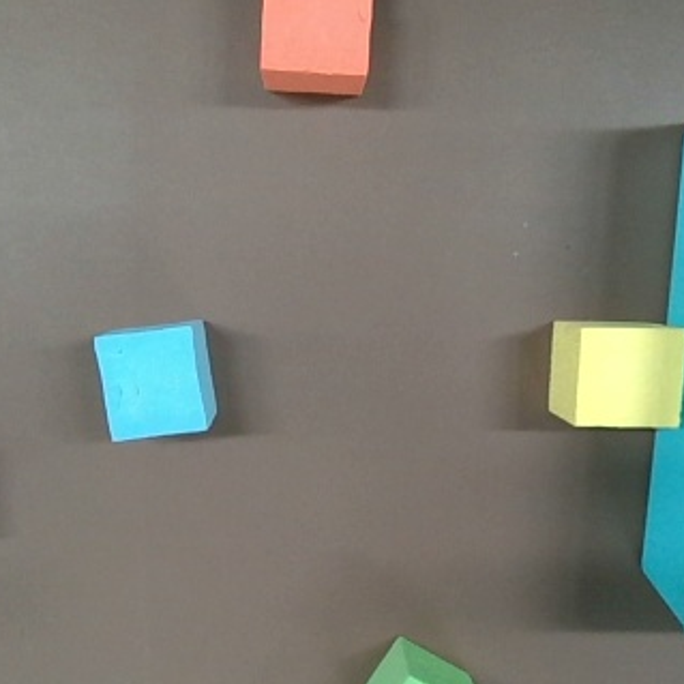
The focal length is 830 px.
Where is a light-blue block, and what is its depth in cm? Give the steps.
Pixel: (153, 367)
Opposite edges: (148, 326), (164, 436)
Apparent size = sqrt((164 - 148)^2 + (436 - 326)^2) = 111 px
Real size ≈ 6.5 cm
Depth = focal length * real size / apparent size = 830 * 6.5 / 111 = 48.6 cm
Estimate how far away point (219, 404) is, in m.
0.548
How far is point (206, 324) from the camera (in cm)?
53.7
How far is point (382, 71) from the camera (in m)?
0.507
